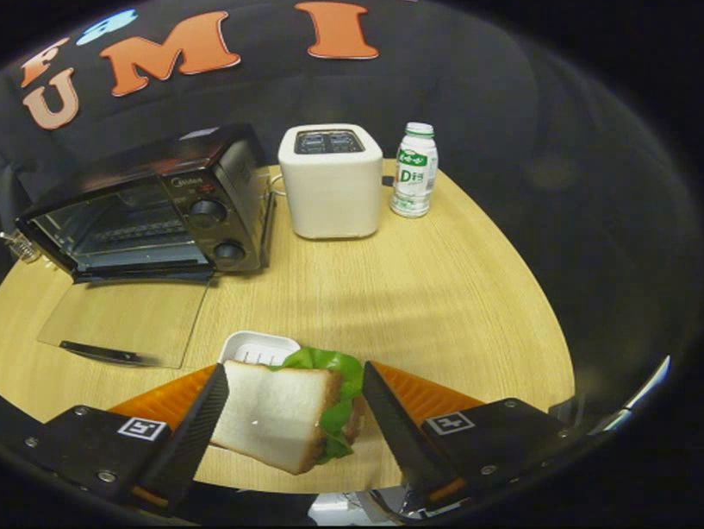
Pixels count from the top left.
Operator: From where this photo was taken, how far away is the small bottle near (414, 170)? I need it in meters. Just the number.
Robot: 0.365
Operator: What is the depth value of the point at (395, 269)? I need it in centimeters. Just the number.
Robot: 34.7
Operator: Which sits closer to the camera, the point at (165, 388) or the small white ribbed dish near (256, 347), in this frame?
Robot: point at (165, 388)
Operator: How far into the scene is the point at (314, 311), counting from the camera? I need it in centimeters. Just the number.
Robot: 30.7
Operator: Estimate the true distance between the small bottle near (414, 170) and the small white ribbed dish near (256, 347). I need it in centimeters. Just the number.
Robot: 32.2
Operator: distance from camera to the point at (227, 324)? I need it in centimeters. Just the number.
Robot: 29.4
